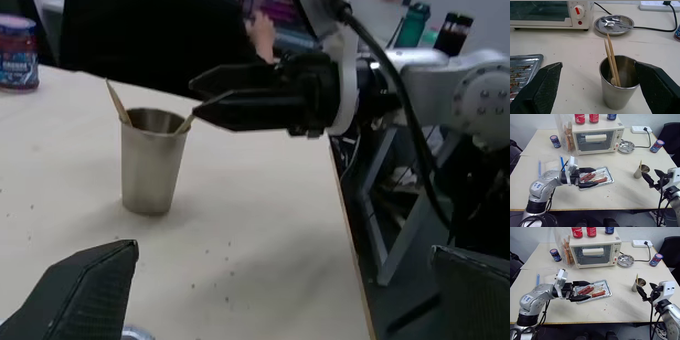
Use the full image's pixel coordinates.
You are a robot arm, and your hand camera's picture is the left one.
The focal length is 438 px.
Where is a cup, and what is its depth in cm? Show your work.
Location: (150, 164)
Opposite edges: (135, 211), (159, 110)
Size in the image = √((159 − 135)² + (211 − 110)²) = 104 px
True size ≈ 9.5 cm
Distance = focal length × true size ÷ size in the image = 438 × 9.5 ÷ 104 = 40.0 cm
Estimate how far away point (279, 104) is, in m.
0.298
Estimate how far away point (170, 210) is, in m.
0.427
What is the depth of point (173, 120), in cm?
39.2
